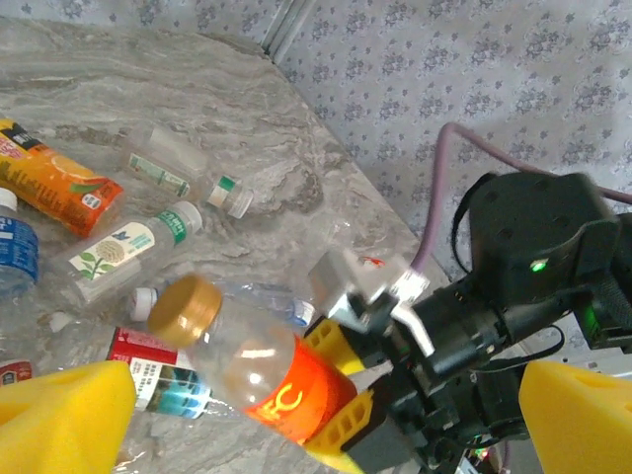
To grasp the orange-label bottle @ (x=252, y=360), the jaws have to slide left.
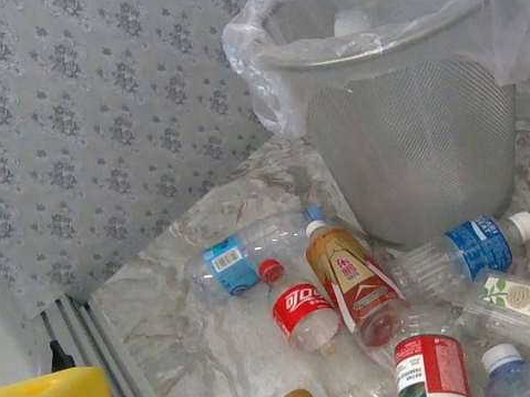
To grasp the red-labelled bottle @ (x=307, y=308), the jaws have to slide left.
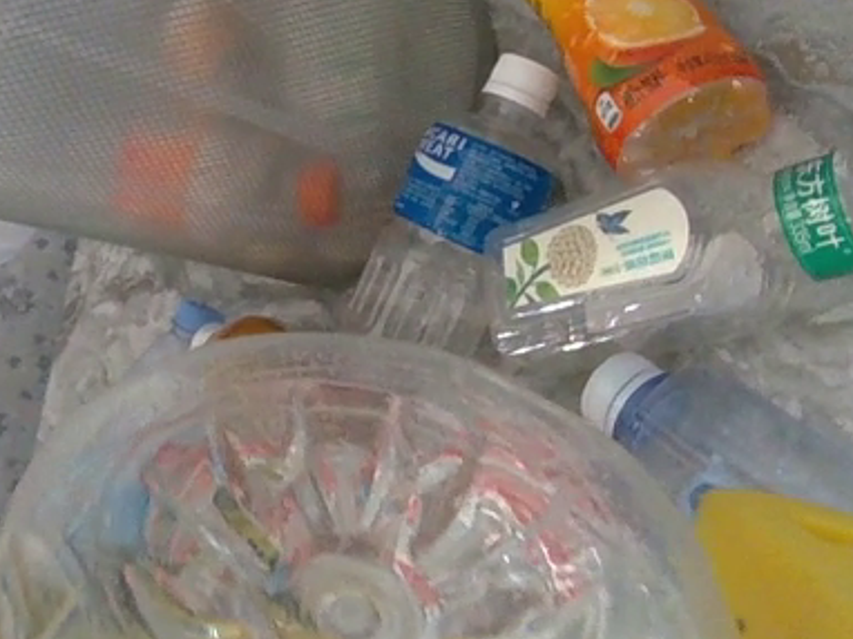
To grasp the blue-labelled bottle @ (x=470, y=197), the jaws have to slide right.
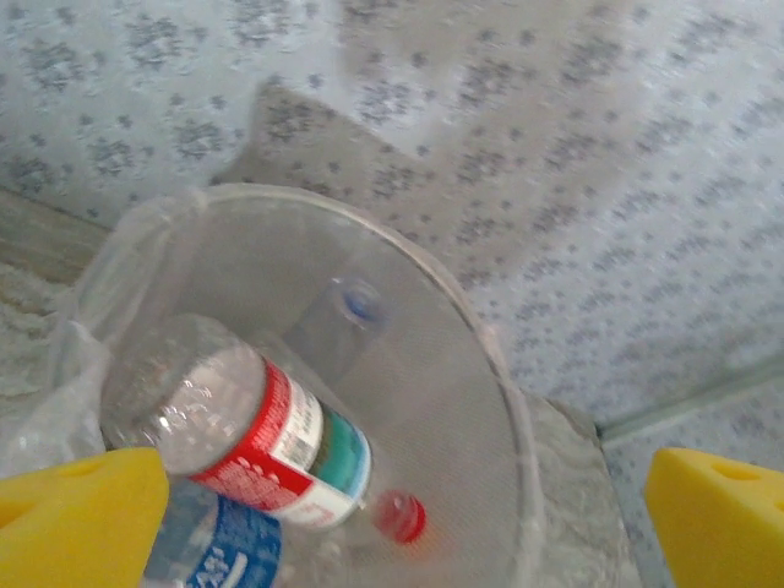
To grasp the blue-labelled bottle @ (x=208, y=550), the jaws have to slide left.
